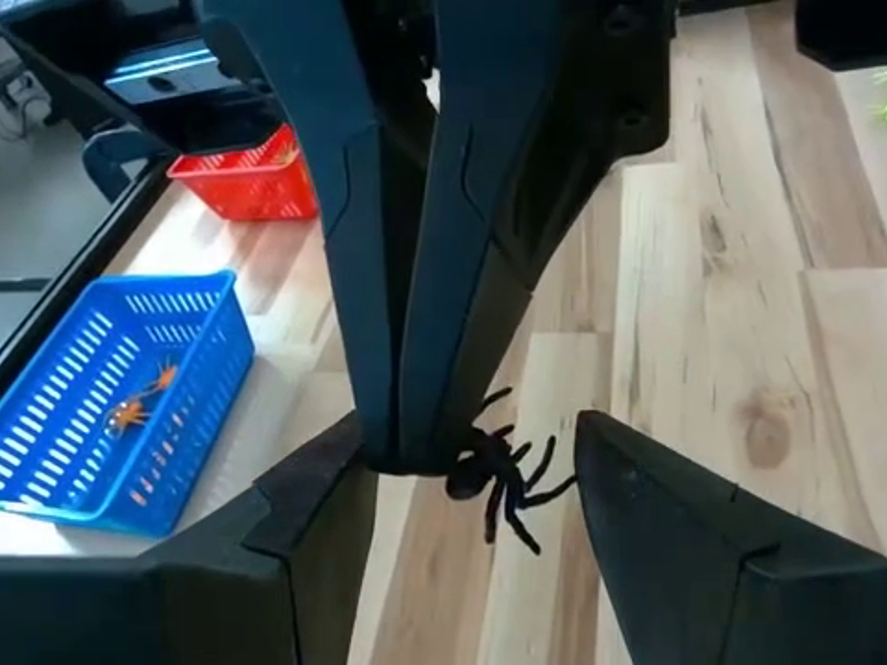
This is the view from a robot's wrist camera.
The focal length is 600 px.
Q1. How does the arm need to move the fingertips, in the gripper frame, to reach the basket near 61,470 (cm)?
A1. 22.4 centimeters left, then 13.5 centimeters down, then 20.0 centimeters forward.

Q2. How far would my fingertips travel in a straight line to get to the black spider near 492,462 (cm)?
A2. Approximately 1.2 centimeters.

